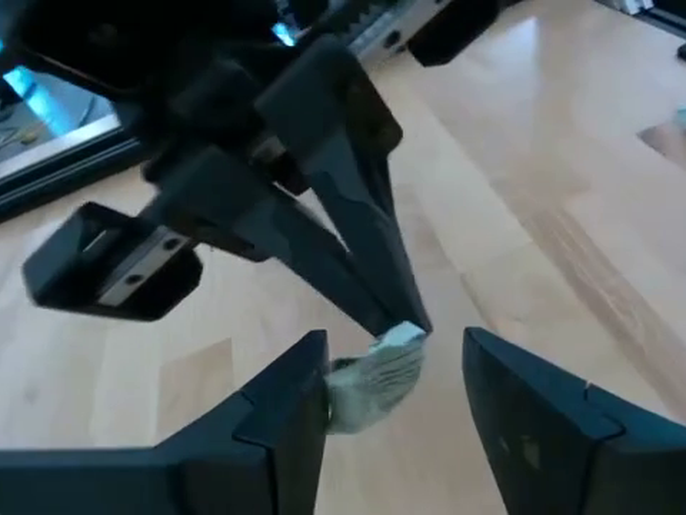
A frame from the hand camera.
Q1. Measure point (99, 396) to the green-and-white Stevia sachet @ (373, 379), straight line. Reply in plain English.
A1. The distance of point (99, 396) from the green-and-white Stevia sachet @ (373, 379) is about 0.248 m.

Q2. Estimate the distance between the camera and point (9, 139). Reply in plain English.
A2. The camera depth at point (9, 139) is 3.392 m.

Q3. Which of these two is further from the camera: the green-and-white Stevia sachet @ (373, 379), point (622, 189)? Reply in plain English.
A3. Of the pair the green-and-white Stevia sachet @ (373, 379) and point (622, 189), the one farther out is point (622, 189).

